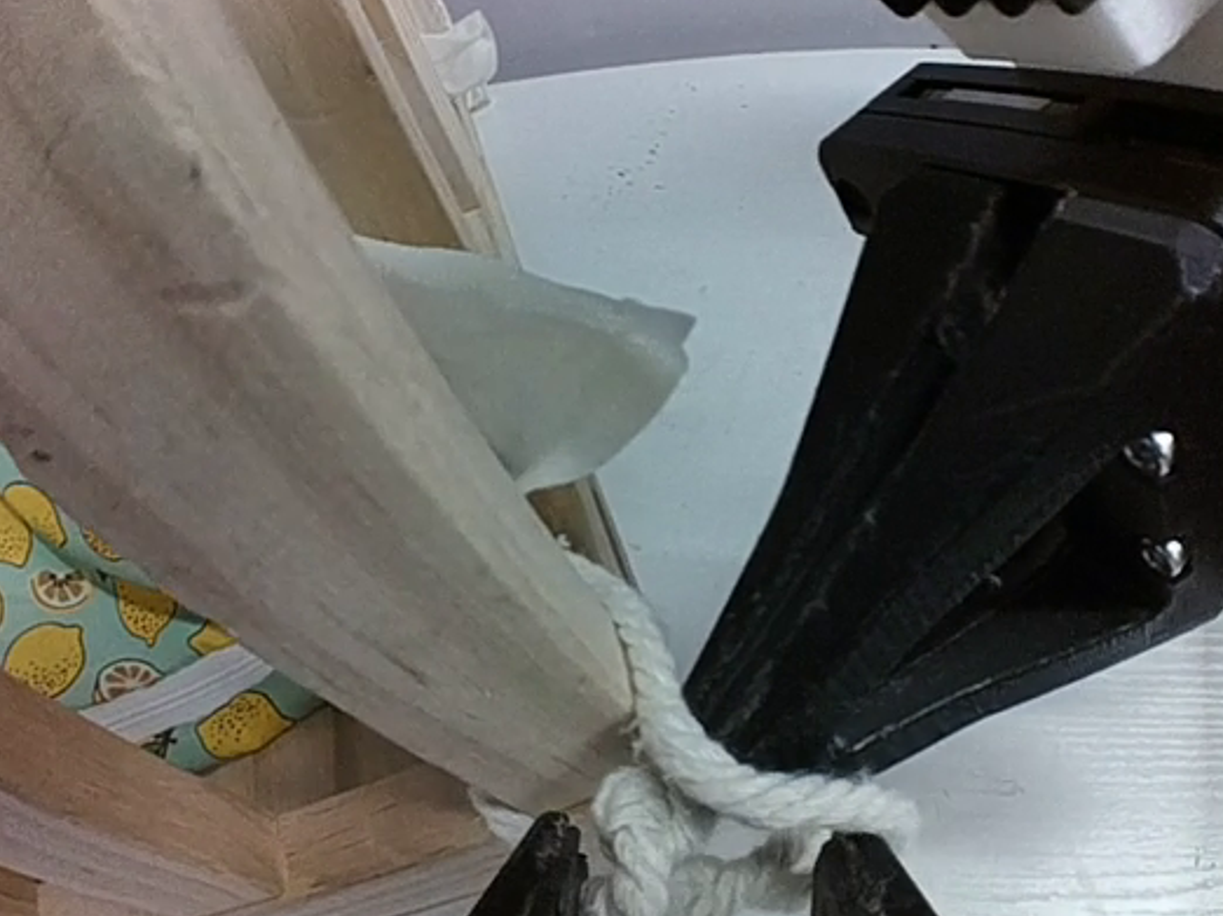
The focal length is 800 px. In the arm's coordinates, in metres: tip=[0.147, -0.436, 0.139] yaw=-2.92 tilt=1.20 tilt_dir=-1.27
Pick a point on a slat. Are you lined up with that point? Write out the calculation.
Slat: at (202, 368)
Spot straight below the gripper: (704, 851)
Offset right in the picture: about -0.012 m
Offset up in the picture: about 0.006 m
Picture right, in the arm's axes = (cos(yaw), sin(yaw)) = (cos(-2.92), sin(-2.92)) = (-0.976, -0.220)
Picture up, in the arm's axes = (-sin(yaw), cos(yaw)) = (0.220, -0.976)
Move = offset right * picture right + offset up * picture up = -0.012 * (-0.976, -0.220) + 0.006 * (0.220, -0.976) = (0.013, -0.003) m
New position = tip + move = (0.147, -0.436) + (0.013, -0.003) = (0.160, -0.439) m
Length of the move = sqrt(0.013^2 + (-0.003)^2) = 0.013 m
Lined up (within 0.02 m)? 0.013 < 0.02, so yes
